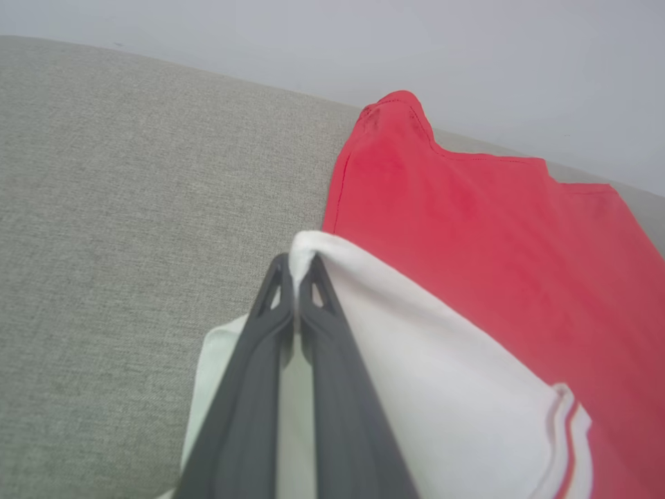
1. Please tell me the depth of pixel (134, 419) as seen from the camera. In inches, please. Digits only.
5.4
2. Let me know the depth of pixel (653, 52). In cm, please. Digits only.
48.6
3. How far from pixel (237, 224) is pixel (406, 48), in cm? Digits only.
41.3
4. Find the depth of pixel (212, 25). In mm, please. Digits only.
447
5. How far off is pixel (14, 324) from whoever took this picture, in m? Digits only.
0.144
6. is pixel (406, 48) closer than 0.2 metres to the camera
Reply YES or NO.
NO
